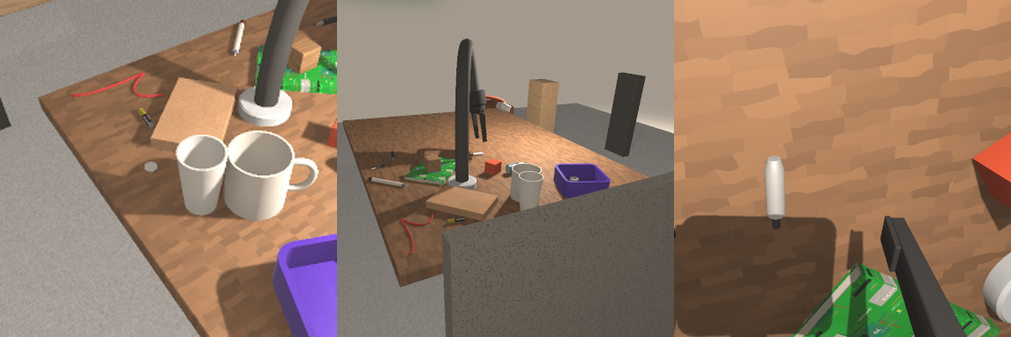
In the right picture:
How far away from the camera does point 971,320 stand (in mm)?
303

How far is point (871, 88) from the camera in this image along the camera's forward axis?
0.182m

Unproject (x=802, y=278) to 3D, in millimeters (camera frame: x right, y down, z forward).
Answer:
(-31, 86, 235)

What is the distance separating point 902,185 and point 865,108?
0.066 metres

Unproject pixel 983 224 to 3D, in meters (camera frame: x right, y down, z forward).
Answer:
(0.111, 0.044, 0.263)

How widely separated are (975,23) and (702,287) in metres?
0.245

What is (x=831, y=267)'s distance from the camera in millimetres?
238

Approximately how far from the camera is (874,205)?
0.222 m

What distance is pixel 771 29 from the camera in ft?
0.494

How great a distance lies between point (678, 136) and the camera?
0.521 feet

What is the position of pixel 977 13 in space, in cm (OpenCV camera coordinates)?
(7.3, -8.5, 18.1)

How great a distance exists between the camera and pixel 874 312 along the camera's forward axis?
0.259 m

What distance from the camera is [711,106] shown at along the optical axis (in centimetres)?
15.8

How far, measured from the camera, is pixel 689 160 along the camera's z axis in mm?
167
